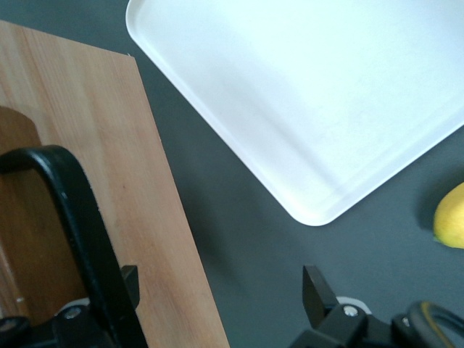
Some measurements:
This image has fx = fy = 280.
fingertip-to-lemon distance ... 23.4 cm
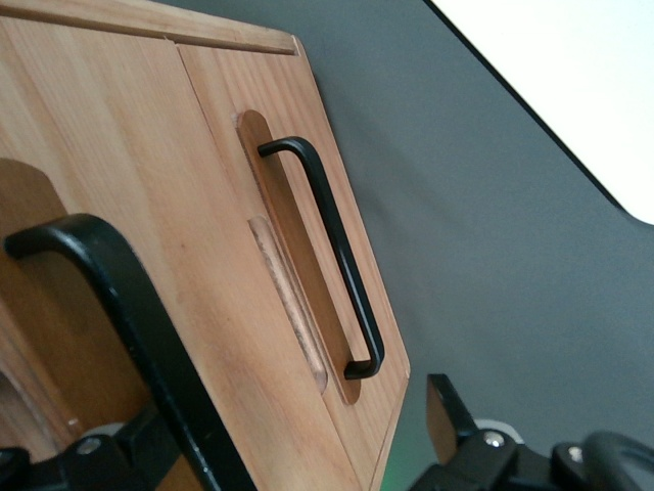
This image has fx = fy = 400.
fingertip-to-black handle located at (364, 368) distance ... 12.7 cm
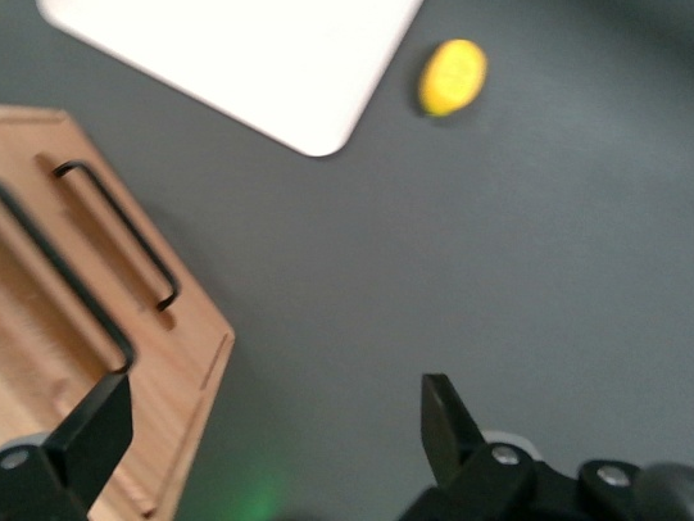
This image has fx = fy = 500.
fingertip-to-handle located at (81, 164) distance ... 38.2 cm
